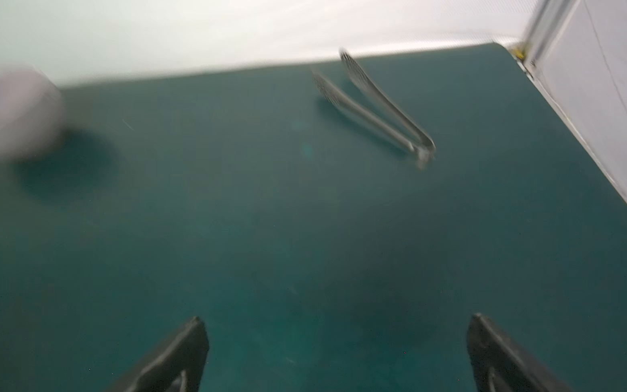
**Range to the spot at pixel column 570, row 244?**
Depth: 21.6 centimeters.

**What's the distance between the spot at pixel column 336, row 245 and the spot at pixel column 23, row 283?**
My estimate is 27.1 centimeters.

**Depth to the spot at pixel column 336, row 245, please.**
About 24.1 centimeters from the camera.

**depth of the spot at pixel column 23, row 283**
25.6 centimeters or so.

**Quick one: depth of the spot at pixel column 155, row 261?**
Around 25.3 centimeters.

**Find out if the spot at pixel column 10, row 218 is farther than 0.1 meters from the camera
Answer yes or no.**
Yes

